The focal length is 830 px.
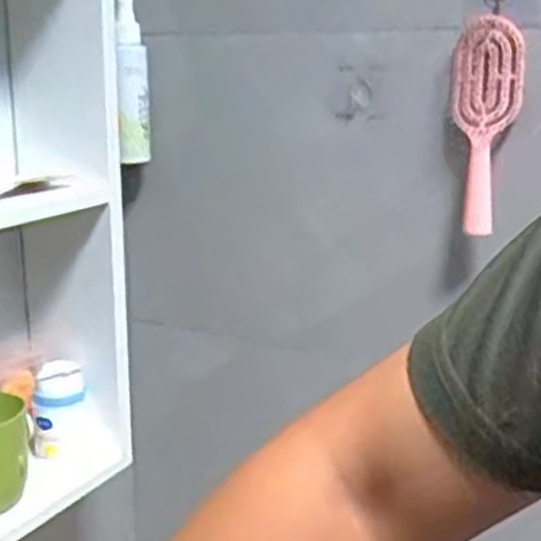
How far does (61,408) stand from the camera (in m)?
0.693

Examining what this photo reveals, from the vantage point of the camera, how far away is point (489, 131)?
26.05 inches

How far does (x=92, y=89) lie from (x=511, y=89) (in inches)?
15.17

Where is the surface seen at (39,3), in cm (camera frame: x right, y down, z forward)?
(-19.7, -22.8, 69.9)

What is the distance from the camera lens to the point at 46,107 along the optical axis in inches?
29.91

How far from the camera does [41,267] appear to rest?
0.660 metres

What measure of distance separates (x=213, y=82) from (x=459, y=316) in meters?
0.514

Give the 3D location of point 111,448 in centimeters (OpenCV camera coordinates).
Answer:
(-13.8, 15.5, 71.4)

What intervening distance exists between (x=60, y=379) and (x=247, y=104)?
1.129 feet

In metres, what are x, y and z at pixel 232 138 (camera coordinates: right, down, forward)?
(-0.039, -0.136, 0.854)

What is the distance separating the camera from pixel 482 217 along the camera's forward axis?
669 mm

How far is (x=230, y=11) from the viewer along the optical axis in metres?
0.767

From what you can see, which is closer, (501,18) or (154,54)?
(501,18)

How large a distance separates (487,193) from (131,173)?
339 millimetres

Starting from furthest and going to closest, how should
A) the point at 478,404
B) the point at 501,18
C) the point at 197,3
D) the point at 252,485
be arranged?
the point at 197,3
the point at 501,18
the point at 252,485
the point at 478,404

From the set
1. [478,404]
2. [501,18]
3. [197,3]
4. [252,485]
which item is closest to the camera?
[478,404]

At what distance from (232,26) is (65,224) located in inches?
10.89

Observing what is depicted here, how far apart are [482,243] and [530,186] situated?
5.6cm

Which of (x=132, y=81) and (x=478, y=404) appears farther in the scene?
(x=132, y=81)

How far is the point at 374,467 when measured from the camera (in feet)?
1.245

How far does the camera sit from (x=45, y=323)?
0.718 metres

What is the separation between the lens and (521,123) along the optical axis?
2.152ft

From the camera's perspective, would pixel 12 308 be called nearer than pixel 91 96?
Yes
